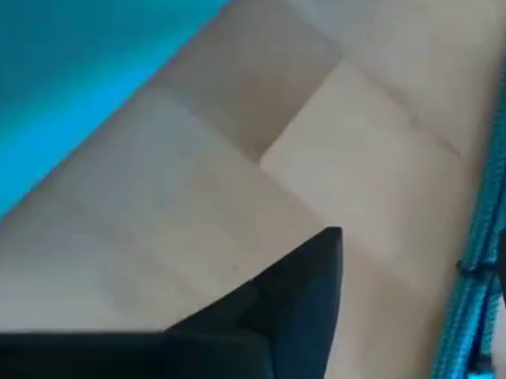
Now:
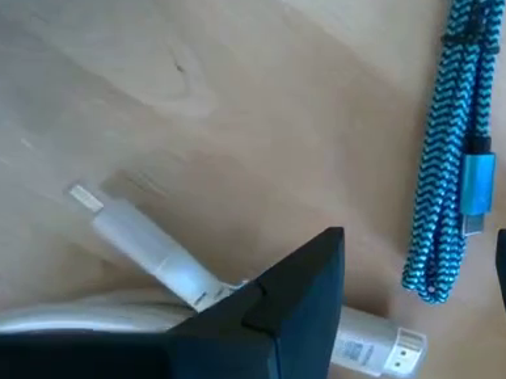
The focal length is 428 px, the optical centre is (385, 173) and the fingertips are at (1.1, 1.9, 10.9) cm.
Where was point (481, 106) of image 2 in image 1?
[485, 334]
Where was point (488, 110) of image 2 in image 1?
[491, 336]
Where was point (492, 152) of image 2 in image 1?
[492, 371]
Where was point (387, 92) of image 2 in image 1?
[408, 304]
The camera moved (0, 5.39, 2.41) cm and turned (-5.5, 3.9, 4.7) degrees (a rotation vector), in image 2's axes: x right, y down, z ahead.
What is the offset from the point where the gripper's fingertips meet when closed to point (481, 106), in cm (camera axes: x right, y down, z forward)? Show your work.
Match in image 1: (485, 334)
Lens distortion: small
Without the rotation = (485, 334) rotated by (5.5, -3.9, -4.7) degrees = (463, 280)
Disparity in y = 280 - 106 = 174 px
Pixels from centre = 280 - 173 = 107 px
Depth = (focal length * move down - pixels from centre * move ahead) / disparity = (428 * 5.39 - 107 * 2.41) / 174 = (2306.92 - 257.87) / 174 = 2049.05 / 174 = 11.8 cm
Right of the camera = (x - centre x) * depth / focal length = (481 - 385) * 11.8 / 428 = 2.6 cm
Down from the camera = (y - centre y) * depth / focal length = (106 - 173) * 11.8 / 428 = -1.8 cm
From the fingertips = (right, down, depth) - fingertips = (2.6, -1.8, 11.8) - (1.1, 1.9, 10.9) = (1.5, -3.7, 0.9) cm
Between the fingers? no
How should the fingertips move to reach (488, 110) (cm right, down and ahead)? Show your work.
Match in image 1: (491, 336)
Lens distortion: small
Without the rotation = (491, 336) rotated by (5.5, -3.9, -4.7) degrees = (469, 281)
Disparity in y = 281 - 110 = 171 px
Pixels from centre = 281 - 173 = 108 px
Depth = (focal length * move down - pixels from centre * move ahead) / disparity = (428 * 5.39 - 108 * 2.41) / 171 = (2306.92 - 260.28) / 171 = 2046.64 / 171 = 12.0 cm
Right of the camera = (x - centre x) * depth / focal length = (488 - 385) * 12.0 / 428 = 2.9 cm
Down from the camera = (y - centre y) * depth / focal length = (110 - 173) * 12.0 / 428 = -1.8 cm
From the fingertips = (right, down, depth) - fingertips = (2.9, -1.8, 12.0) - (1.1, 1.9, 10.9) = (1.8, -3.7, 1.1) cm
Between the fingers? no
